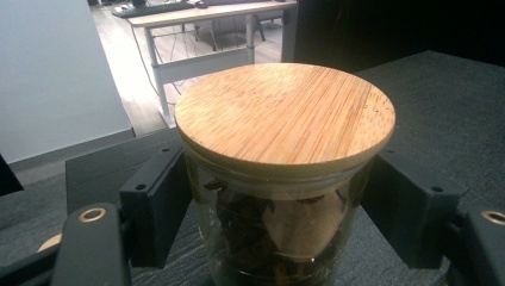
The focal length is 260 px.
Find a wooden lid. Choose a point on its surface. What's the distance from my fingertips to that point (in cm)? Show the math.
Where the fingertips would meet: at (274, 160), depth ~ 11.4 cm
Wooden lid: at (278, 120), depth ~ 6.4 cm
Ahead = object depth - fingertip depth = 6.4 - 11.4 = -5.0 cm
Right of the fingertips ~ -0.3 cm
Down from the fingertips ~ -1.3 cm
Straight-line distance = sqrt(ahead**2 + right**2 + down**2) = sqrt((-5.0)**2 + (-0.3)**2 + (-1.3)**2) = 5.2 cm
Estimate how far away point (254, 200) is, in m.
0.06
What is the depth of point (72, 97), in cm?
138.0
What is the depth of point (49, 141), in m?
1.42
